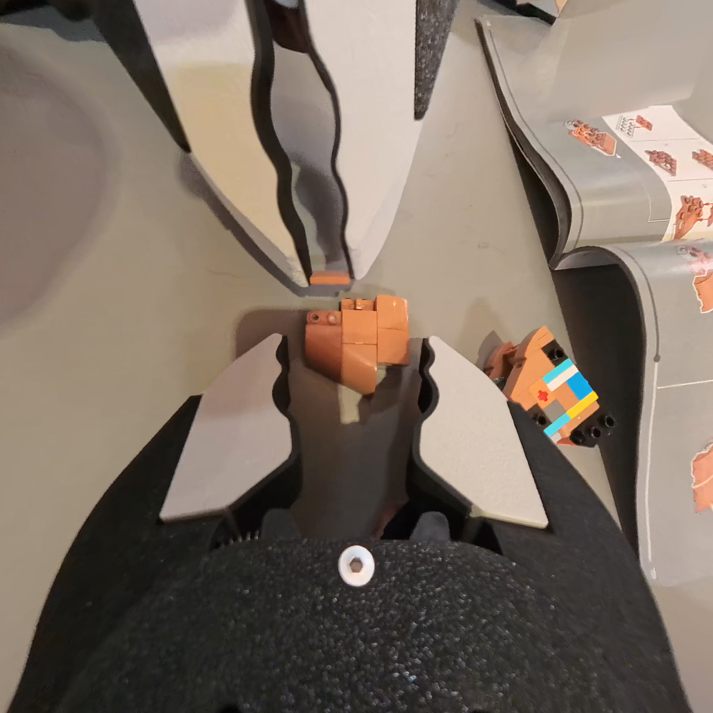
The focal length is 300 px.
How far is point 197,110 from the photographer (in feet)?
0.272

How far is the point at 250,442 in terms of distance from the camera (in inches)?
2.99

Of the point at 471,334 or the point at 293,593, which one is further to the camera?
the point at 471,334

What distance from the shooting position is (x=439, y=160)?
7.02 inches

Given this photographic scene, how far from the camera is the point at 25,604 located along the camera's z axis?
0.113m

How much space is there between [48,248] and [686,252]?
29.9cm

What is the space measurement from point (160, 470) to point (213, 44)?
10.5 cm

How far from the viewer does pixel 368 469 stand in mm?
138

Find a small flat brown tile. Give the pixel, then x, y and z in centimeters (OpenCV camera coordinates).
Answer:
(329, 278), at (-1.1, -3.1, 12.0)

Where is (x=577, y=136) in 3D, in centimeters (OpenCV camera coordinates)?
(13.3, -13.3, 18.1)

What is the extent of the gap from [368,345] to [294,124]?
0.460 ft

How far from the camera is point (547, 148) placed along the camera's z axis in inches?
6.76

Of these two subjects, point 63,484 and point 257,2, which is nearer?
point 257,2

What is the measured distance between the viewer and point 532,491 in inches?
2.62

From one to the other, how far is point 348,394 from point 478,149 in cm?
17.0

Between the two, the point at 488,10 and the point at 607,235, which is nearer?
the point at 607,235

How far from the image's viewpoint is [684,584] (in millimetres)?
142

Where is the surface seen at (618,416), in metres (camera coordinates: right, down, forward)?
(0.137, 0.031, 0.156)
